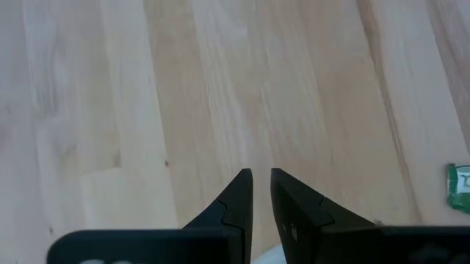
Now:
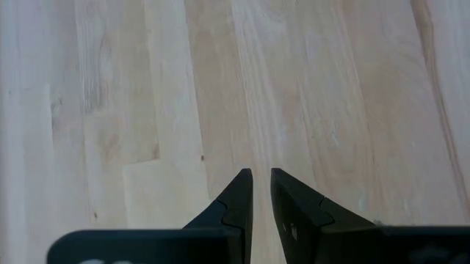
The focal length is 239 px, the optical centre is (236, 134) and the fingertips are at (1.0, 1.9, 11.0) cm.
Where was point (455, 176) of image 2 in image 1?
[402, 172]
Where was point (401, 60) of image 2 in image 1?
[353, 64]
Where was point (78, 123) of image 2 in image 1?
[30, 129]
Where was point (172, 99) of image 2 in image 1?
[134, 104]
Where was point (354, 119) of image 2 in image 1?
[313, 121]
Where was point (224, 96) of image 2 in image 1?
[187, 100]
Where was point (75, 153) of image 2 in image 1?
[26, 161]
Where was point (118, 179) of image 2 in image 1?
[76, 188]
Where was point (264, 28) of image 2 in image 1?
[226, 31]
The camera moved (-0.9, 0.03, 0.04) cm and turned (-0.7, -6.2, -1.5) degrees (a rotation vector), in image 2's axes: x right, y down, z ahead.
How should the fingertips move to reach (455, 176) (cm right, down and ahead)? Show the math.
Match in image 1: (402, 172)
Lens distortion: small
Corrected for the turn = (402, 172) rotated by (0.7, 6.2, 1.5) degrees = (442, 177)
Disparity in x = 442 - 455 = -13 px
Pixels from centre = 442 - 236 = 206 px
Depth = (focal length * move right - pixels from centre * move ahead) / disparity = (239 * (-0.9) - 206 * 0.04) / (-13) = (-215.1 - 8.24) / (-13) = -223.34 / (-13) = 17.2 cm
Right of the camera ~ 16.0 cm
Down from the camera ~ 3.1 cm
Offset = (right, down, depth) - fingertips = (16.0, 3.1, 17.2) - (1.0, 1.9, 11.0) = (15.0, 1.2, 6.2) cm
Would the fingertips close on that exact spot? no
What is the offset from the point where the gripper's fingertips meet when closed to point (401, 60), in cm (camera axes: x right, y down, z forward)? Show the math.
Match in image 1: (353, 64)
Lens distortion: small, but the shift is too small to rely on once the turn is undone
Depth ~ 18.1 cm
Right of the camera = (x - centre x) * depth / focal length = (401 - 236) * 18.1 / 239 = 12.5 cm
Down from the camera = (y - centre y) * depth / focal length = (60 - 134) * 18.1 / 239 = -5.6 cm
Offset = (right, down, depth) - fingertips = (12.5, -5.6, 18.1) - (1.0, 1.9, 11.0) = (11.5, -7.5, 7.1) cm
Would the fingertips close on that exact spot? no
